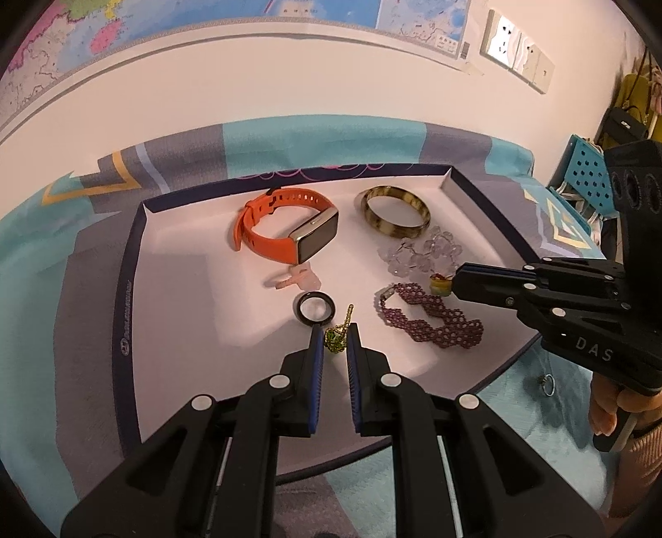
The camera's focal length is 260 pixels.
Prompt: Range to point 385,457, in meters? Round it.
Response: 0.10 meters.

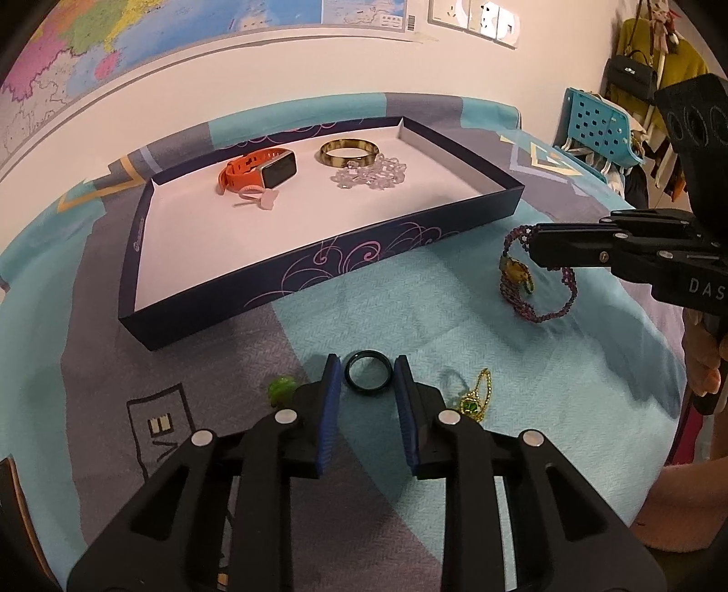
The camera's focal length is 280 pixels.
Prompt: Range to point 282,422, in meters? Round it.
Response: 0.07 meters.

